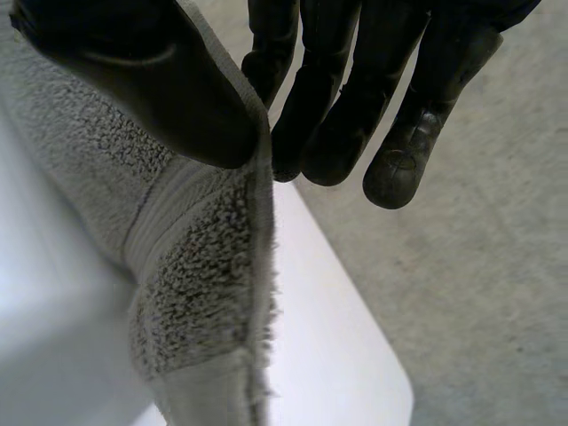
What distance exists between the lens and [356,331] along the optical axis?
0.66 metres

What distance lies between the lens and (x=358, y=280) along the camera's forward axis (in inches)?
29.10

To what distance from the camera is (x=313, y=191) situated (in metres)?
0.76

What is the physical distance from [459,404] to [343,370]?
285mm

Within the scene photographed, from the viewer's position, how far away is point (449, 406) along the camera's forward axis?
0.68 metres

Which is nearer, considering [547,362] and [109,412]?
[109,412]

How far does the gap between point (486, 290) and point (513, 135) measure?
0.28 m

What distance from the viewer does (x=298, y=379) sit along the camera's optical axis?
503mm

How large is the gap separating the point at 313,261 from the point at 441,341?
29.4 centimetres

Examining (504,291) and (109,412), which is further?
(504,291)

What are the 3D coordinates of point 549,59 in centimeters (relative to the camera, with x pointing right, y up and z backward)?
(42.8, 23.9, -55.2)

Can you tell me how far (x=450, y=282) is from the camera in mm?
658

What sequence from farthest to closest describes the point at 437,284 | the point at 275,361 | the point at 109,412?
the point at 437,284
the point at 275,361
the point at 109,412

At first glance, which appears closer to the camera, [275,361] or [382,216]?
[275,361]

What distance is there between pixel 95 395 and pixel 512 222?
0.65 meters

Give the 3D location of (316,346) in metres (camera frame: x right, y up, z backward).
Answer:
(0.057, -0.220, -0.562)

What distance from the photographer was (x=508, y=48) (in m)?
0.57

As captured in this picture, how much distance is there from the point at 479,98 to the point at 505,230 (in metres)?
0.23

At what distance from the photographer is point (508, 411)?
0.64 m

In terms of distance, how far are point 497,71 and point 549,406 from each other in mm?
586

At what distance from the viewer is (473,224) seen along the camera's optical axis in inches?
24.73

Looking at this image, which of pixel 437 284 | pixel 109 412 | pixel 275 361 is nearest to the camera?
pixel 109 412

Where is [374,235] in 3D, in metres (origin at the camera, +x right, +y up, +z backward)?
(0.192, -0.052, -0.713)
